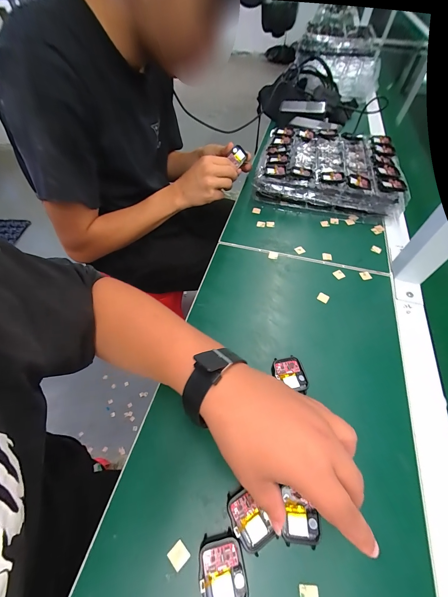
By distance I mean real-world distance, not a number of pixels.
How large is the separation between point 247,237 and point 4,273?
0.37 meters

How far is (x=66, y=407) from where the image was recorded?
35.87 inches

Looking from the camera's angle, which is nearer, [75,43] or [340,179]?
[75,43]

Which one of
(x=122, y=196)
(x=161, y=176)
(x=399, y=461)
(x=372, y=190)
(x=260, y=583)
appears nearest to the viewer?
(x=260, y=583)

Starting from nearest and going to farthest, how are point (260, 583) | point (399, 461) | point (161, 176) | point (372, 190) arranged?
point (260, 583) < point (399, 461) < point (372, 190) < point (161, 176)

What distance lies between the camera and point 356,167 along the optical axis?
1.670 ft

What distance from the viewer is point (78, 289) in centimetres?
25.0

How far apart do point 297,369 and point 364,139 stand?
0.58m

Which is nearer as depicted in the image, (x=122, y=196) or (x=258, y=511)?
(x=258, y=511)

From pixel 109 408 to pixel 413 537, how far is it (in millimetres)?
983

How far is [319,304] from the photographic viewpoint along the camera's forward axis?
0.38 m

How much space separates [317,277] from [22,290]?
0.38 metres

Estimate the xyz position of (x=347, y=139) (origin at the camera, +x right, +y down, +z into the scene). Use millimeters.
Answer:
(286, -368, 565)

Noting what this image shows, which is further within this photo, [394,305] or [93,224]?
[93,224]

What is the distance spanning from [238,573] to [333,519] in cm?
10.8

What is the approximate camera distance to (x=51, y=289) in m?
0.22

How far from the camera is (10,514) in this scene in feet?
0.57

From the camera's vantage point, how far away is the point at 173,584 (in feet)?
0.69

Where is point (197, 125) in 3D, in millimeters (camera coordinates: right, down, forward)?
(-73, -481, 678)

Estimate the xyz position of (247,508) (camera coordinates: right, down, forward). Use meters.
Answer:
(0.022, 0.201, 0.233)

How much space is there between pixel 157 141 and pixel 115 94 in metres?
0.16

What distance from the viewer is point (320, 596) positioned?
206 mm

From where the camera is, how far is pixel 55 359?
0.708 feet
